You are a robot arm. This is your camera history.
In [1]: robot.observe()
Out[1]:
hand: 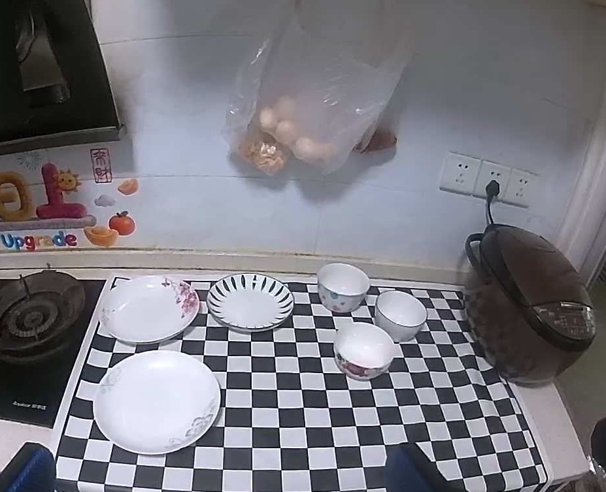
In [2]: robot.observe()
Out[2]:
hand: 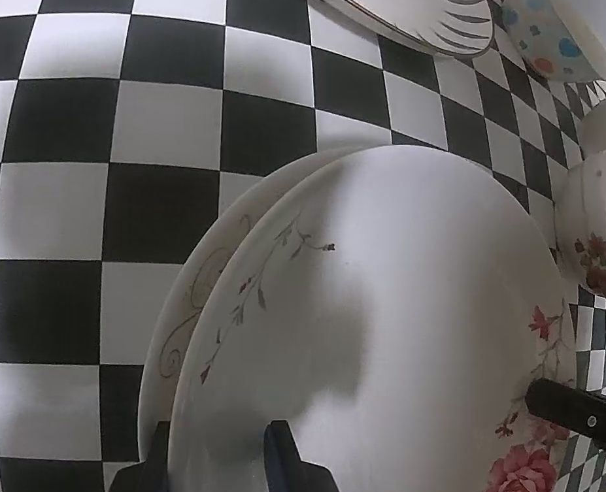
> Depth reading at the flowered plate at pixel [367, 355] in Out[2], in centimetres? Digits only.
16
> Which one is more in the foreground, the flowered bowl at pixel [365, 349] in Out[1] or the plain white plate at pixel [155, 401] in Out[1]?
plain white plate
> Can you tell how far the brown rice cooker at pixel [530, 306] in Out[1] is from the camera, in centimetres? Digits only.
64
